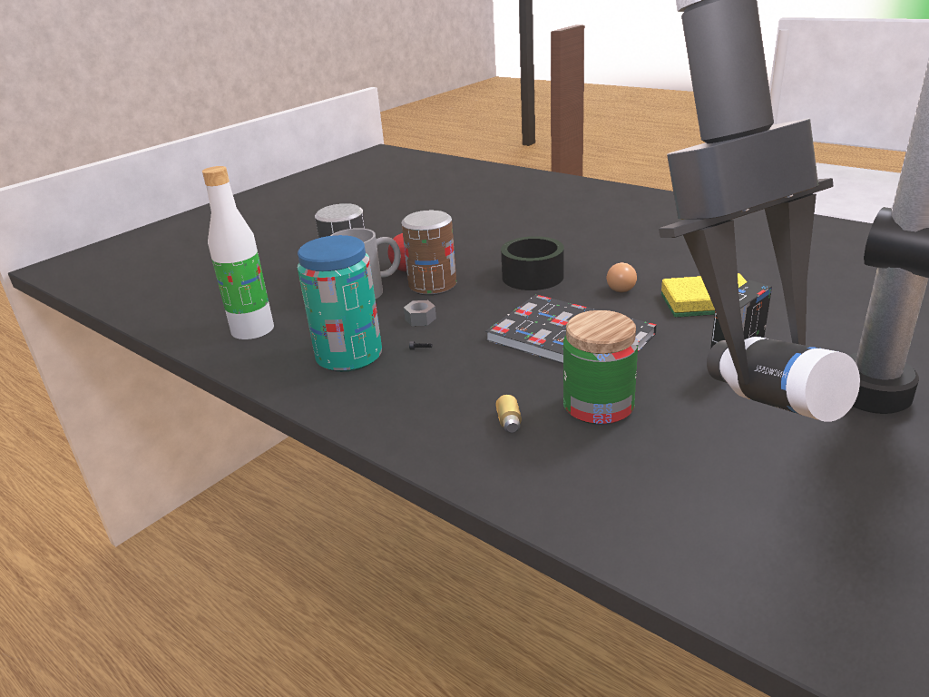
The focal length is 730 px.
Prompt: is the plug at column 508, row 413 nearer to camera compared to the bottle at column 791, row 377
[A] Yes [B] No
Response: B

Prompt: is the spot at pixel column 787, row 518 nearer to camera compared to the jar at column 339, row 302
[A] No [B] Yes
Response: B

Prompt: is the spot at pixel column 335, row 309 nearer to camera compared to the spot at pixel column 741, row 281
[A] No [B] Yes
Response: B

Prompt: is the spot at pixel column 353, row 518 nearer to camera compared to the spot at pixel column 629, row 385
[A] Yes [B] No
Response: B

